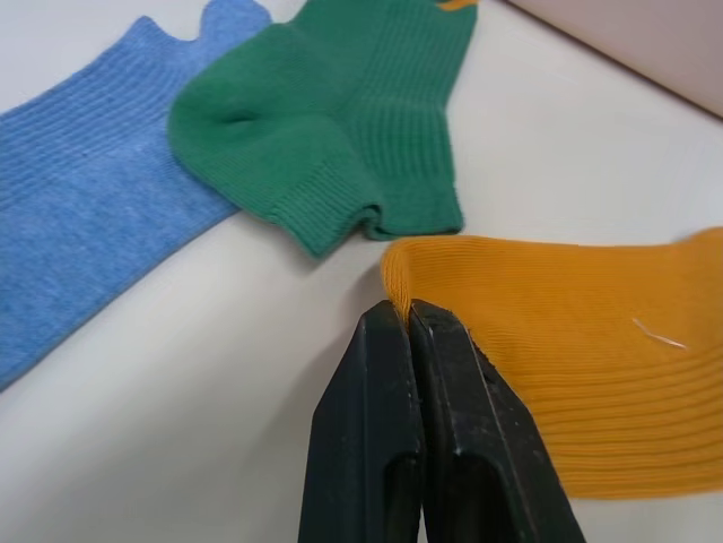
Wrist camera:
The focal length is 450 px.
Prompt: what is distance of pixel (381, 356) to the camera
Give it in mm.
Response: 68 mm.

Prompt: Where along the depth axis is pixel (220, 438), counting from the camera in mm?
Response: 98 mm.

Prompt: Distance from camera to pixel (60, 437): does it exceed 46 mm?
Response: Yes.

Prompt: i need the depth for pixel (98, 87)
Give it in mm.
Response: 148 mm.

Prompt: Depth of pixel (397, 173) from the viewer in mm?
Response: 144 mm.

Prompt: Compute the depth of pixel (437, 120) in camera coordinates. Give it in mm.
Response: 164 mm.

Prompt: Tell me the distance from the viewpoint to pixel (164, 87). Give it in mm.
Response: 155 mm.

